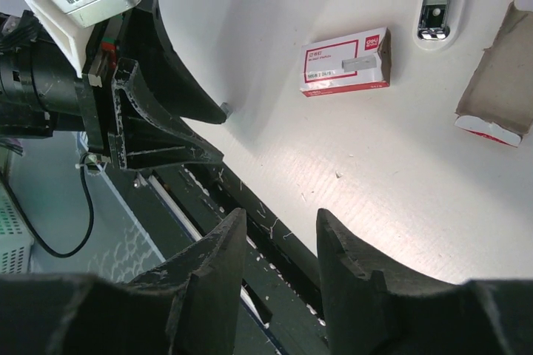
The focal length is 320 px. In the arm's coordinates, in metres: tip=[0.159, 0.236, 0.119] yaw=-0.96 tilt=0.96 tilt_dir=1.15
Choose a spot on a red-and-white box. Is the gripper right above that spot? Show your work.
Red-and-white box: at (346, 62)
Going straight down, the gripper lands at: (370, 186)
Gap right in the picture ~ -0.014 m
Gap up in the picture ~ 0.089 m
Picture right, in the arm's axes = (cos(yaw), sin(yaw)) = (cos(-0.96), sin(-0.96)) = (0.574, -0.819)
Picture up, in the arm's axes = (-sin(yaw), cos(yaw)) = (0.819, 0.574)
Move = gap right * picture right + gap up * picture up = -0.014 * (0.574, -0.819) + 0.089 * (0.819, 0.574) = (0.065, 0.063) m
New position = tip + move = (0.159, 0.236) + (0.065, 0.063) = (0.224, 0.299) m
Length of the move = sqrt(0.065**2 + 0.063**2) = 0.091 m
Lined up (within 0.02 m)? 0.091 >= 0.02, so no
